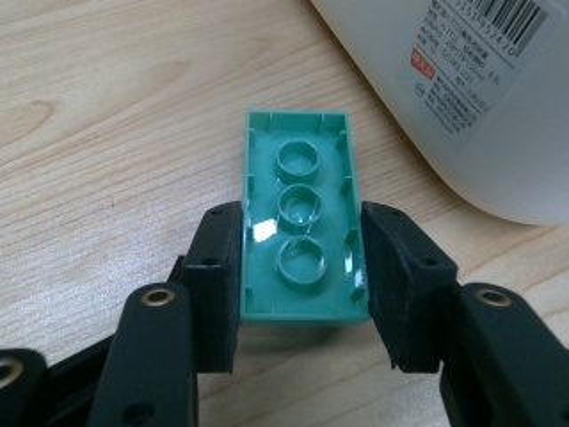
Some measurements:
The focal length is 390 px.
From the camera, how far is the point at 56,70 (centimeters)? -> Approximately 13.9 centimeters.
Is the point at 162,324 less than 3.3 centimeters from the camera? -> no
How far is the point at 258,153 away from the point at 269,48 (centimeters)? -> My estimate is 6.5 centimeters.
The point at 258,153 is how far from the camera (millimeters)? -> 108 millimeters, roughly.
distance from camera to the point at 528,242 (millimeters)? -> That's 123 millimeters.
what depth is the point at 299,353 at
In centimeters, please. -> About 10.2 centimeters from the camera.
